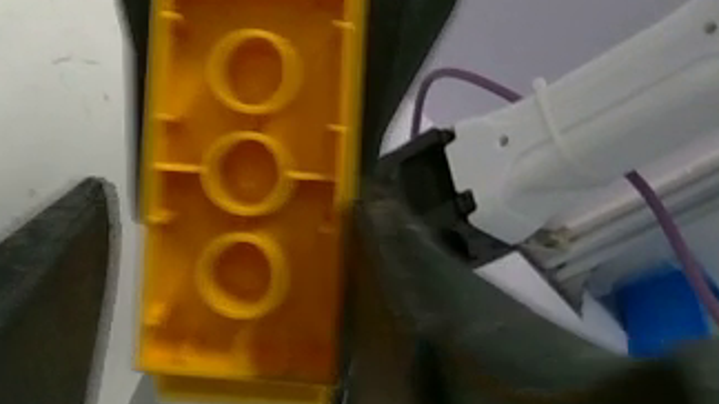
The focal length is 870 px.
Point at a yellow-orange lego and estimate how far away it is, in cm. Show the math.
Pixel: (256, 52)
Opposite edges: (143, 184), (352, 195)
Apparent size = sqrt((352 - 143)^2 + (195 - 184)^2) = 209 px
Physical size ≈ 3.3 cm
Distance from the camera = focal length * physical size / apparent size = 870 * 3.3 / 209 = 13.7 cm
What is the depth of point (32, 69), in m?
0.53
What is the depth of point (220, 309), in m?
0.14
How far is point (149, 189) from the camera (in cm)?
13.8
